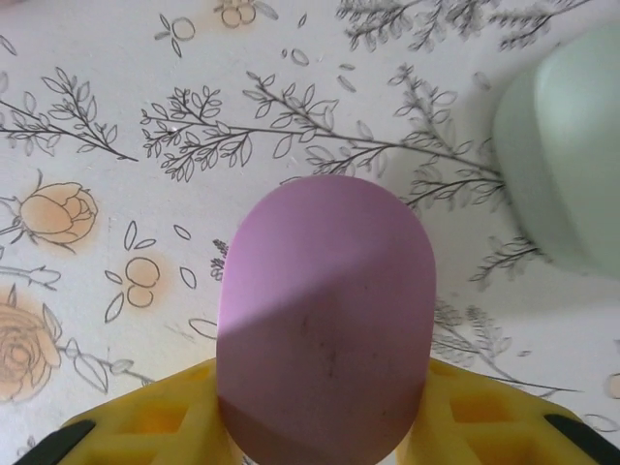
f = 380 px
What distance is there between the lilac case at (326, 320) and the green case at (572, 145) (mm)? No need to be exact.
64 millimeters
What distance is there between the point at (511, 198) and the point at (196, 170) (mm)? No need to be exact.
86 millimeters
What distance is there between the point at (133, 433) and the point at (388, 389) (mm)? No need to be exact.
45 millimeters
What distance is there between the point at (580, 223) and the point at (486, 151) (mm)? No need to be exact.
33 millimeters
Estimate the distance between the camera and the lilac case at (326, 320). Report lengths in mm. No need to be exact.
67 millimeters
Less than 30 millimeters between the lens and the green case at (572, 145)? (Y/N)
N
Report the depth value at the point at (133, 433). Report lengths in mm. No need to be exact.
63 millimeters
Judge whether the point at (388, 389) lies more than 31 millimeters away from the camera. (Y/N)
Y
